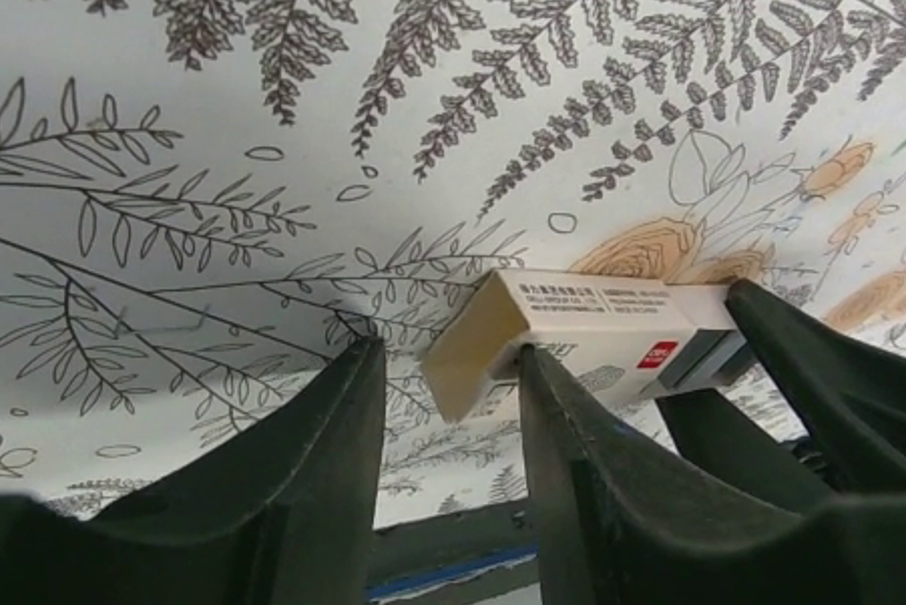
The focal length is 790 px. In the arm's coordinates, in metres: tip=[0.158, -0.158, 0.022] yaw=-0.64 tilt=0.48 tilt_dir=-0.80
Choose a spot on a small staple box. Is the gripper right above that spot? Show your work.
Small staple box: pixel (615, 328)
Spot straight below the gripper: (430, 325)
Offset right in the picture ~ 0.033 m
Offset up in the picture ~ -0.004 m
Picture right, in the arm's axes = (cos(yaw), sin(yaw)) = (cos(-0.64), sin(-0.64)) = (0.802, -0.597)
Picture up, in the arm's axes = (-sin(yaw), cos(yaw)) = (0.597, 0.802)
Move = offset right * picture right + offset up * picture up = 0.033 * (0.802, -0.597) + (-0.004) * (0.597, 0.802) = (0.024, -0.023) m
New position = tip + move = (0.158, -0.158) + (0.024, -0.023) = (0.182, -0.181) m
Distance to move = sqrt(0.024**2 + (-0.023)**2) = 0.033 m
Lined up (within 0.02 m)? 0.033 >= 0.02, so no
